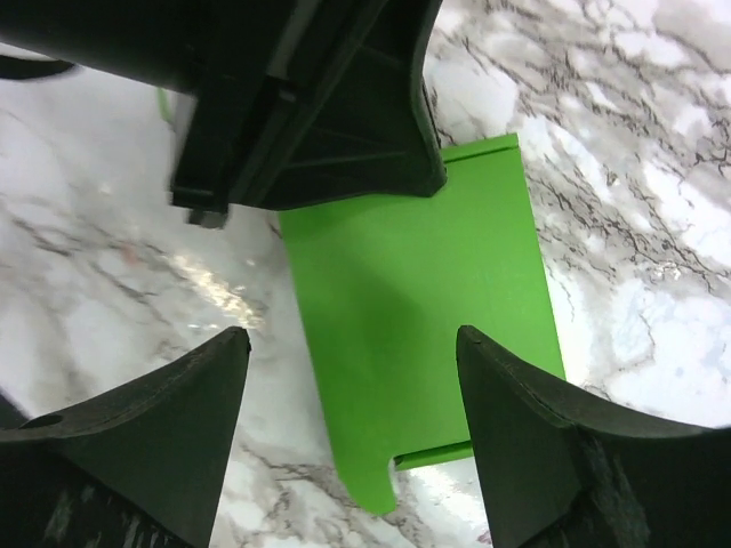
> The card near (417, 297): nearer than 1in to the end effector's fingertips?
No
